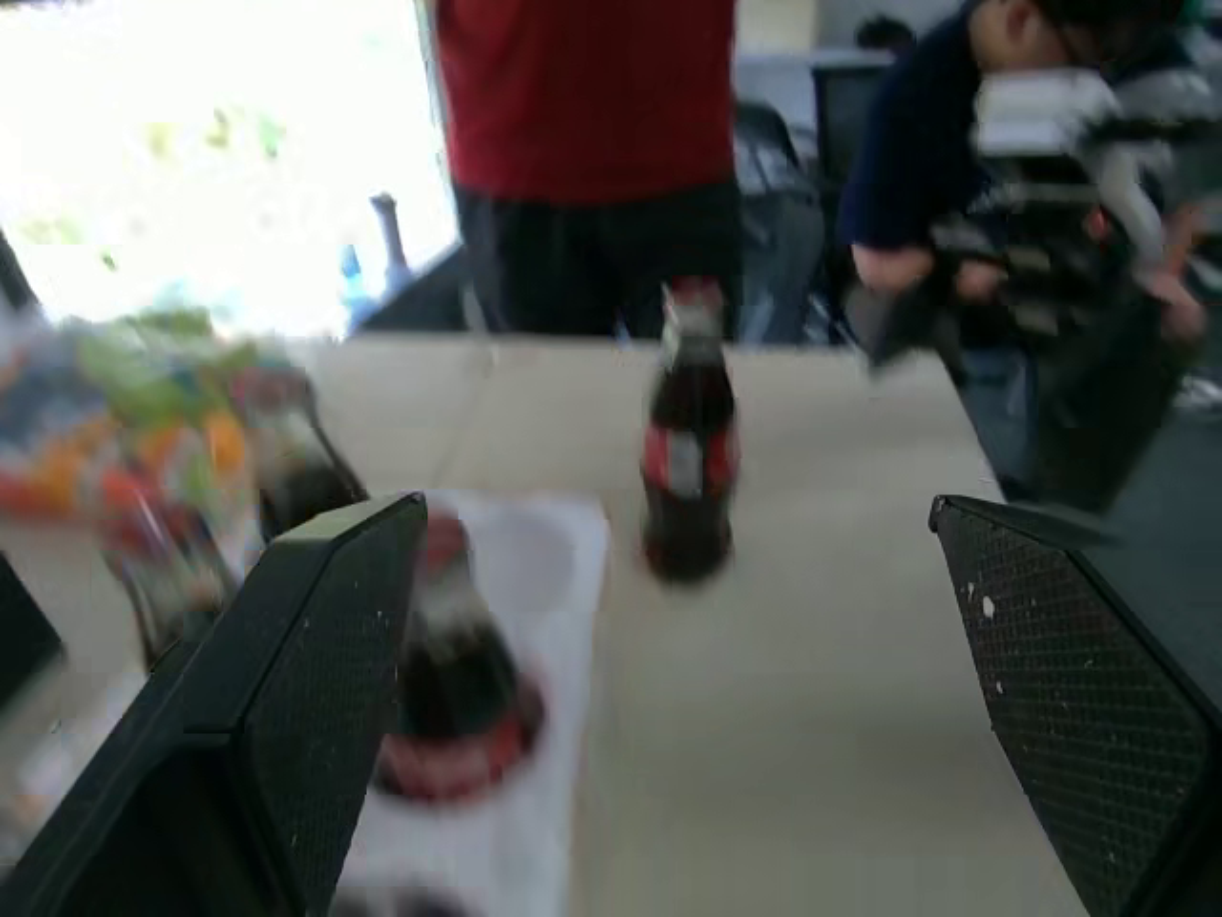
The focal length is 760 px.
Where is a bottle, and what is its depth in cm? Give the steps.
Location: (690, 467)
Edge pixels: (648, 430), (736, 430)
Apparent size = 736 - 648 = 88 px
Actual size ≈ 4.8 cm
Distance from the camera = focal length × actual size / apparent size = 760 × 4.8 / 88 = 41.5 cm
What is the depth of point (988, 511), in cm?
9.3
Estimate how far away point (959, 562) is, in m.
0.097
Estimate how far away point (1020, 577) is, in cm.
8.2
